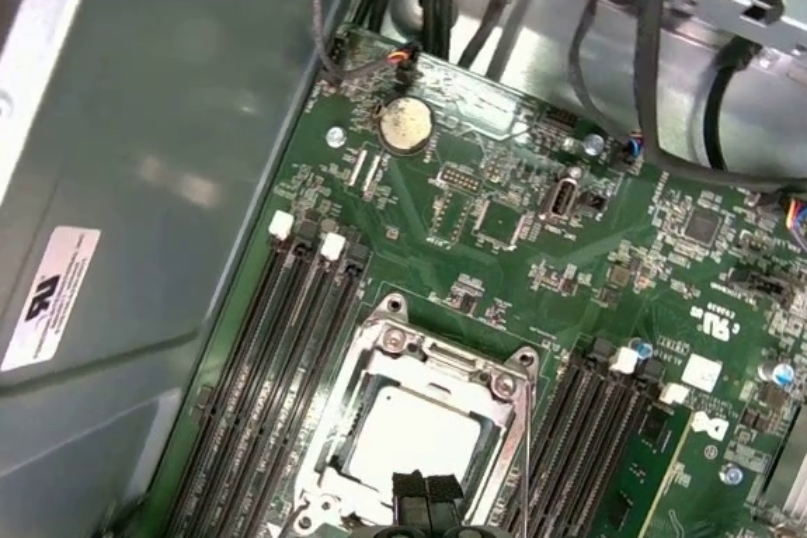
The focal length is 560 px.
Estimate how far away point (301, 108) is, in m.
0.221
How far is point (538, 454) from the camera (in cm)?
21.5
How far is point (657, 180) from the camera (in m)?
0.217
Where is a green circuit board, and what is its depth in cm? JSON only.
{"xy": [646, 259], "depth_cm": 21.8}
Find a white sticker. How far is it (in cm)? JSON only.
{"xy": [59, 277], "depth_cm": 11.1}
